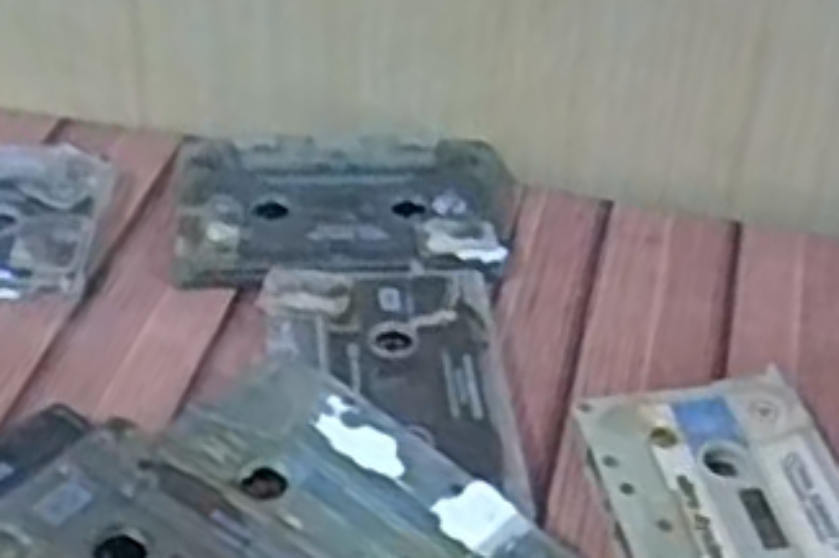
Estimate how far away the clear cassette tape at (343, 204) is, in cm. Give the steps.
Endpoints: (172, 213), (516, 213)
Physical span ≈ 10.8 cm
Apparent span = 516 - 172 = 344 px
Focal length ≈ 1530 px
Depth = focal length × physical span / apparent span = 1530 × 10.8 / 344 = 48.0 cm
